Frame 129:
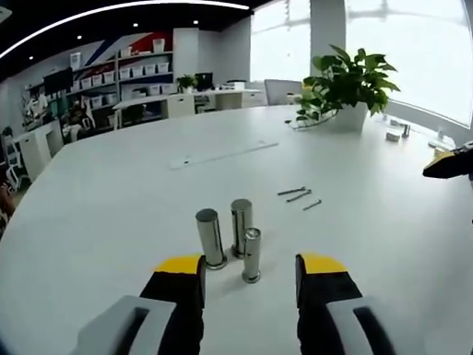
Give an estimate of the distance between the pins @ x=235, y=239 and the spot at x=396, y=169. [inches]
17.8
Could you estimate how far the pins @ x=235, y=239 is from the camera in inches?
7.6
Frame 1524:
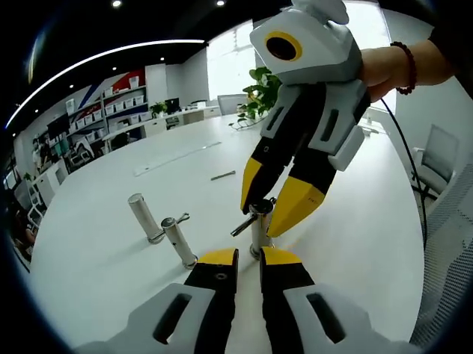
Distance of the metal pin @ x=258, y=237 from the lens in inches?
5.3
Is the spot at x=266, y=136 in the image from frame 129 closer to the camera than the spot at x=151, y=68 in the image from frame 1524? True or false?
True.
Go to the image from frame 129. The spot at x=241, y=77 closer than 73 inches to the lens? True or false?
False.
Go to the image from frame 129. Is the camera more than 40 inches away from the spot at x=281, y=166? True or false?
False.
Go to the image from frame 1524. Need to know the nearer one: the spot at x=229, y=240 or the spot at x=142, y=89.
spot at x=229, y=240
